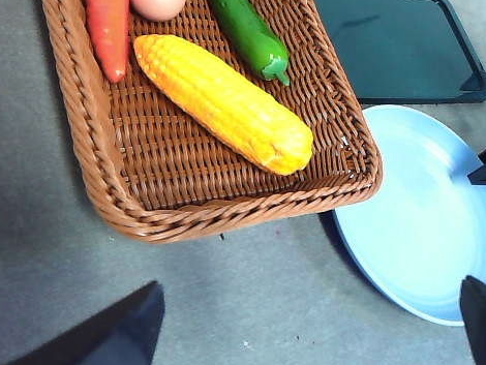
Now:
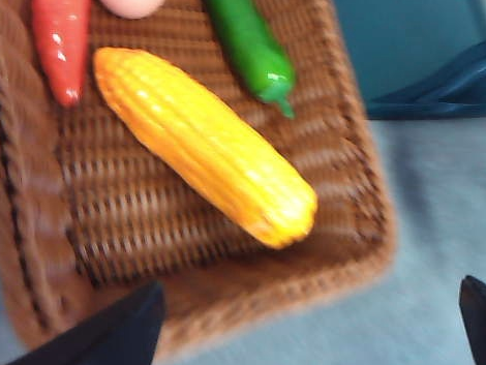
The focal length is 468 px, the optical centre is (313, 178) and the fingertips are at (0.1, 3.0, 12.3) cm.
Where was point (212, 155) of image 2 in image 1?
[231, 103]
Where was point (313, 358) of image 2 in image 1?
[326, 285]
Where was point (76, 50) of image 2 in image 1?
[121, 39]
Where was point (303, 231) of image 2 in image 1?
[305, 160]
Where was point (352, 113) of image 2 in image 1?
[336, 78]
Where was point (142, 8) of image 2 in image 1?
[167, 12]
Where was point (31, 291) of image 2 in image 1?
[105, 180]
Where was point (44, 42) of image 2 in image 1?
[98, 36]
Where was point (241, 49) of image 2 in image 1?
[245, 38]
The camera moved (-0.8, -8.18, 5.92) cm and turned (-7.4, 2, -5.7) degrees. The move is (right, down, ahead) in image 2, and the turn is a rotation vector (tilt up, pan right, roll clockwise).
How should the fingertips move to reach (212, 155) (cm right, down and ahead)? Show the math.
In image 1: (231, 103)
Lens distortion: small
Without the rotation = (231, 103) rotated by (7.4, -2, 5.7) degrees = (222, 30)
Parallax in y = 30 - 155 = -125 px
Pixels from centre = 30 - 178 = -148 px
Depth = (focal length * move down - pixels from centre * move ahead) / parallax = (468 * (-8.18) - (-148) * 5.92) / (-125) = (-3828.24 - (-876.16)) / (-125) = -2952.08 / (-125) = 23.6 cm
Right of the camera = (x - centre x) * depth / focal length = (212 - 313) * 23.6 / 468 = -5.1 cm
Down from the camera = (y - centre y) * depth / focal length = (155 - 178) * 23.6 / 468 = -1.2 cm
Offset = (right, down, depth) - fingertips = (-5.1, -1.2, 23.6) - (0.1, 3.0, 12.3) = (-5.2, -4.2, 11.3) cm
Between the fingers? no
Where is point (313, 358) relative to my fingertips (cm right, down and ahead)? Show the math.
In image 1: (326, 285)
Lens distortion: small
Without the rotation = (326, 285) rotated by (7.4, -2, 5.7) degrees = (302, 223)
Parallax in y = 223 - 358 = -135 px
Pixels from centre = 223 - 178 = 45 px
Depth = (focal length * move down - pixels from centre * move ahead) / parallax = (468 * (-8.18) - 45 * 5.92) / (-135) = (-3828.24 - 266.4) / (-135) = -4094.64 / (-135) = 30.3 cm
Right of the camera = (x - centre x) * depth / focal length = (313 - 313) * 30.3 / 468 = 0.0 cm
Down from the camera = (y - centre y) * depth / focal length = (358 - 178) * 30.3 / 468 = 11.7 cm
Offset = (right, down, depth) - fingertips = (0.0, 11.7, 30.3) - (0.1, 3.0, 12.3) = (-0.1, 8.7, 18.0) cm
Between the fingers? no
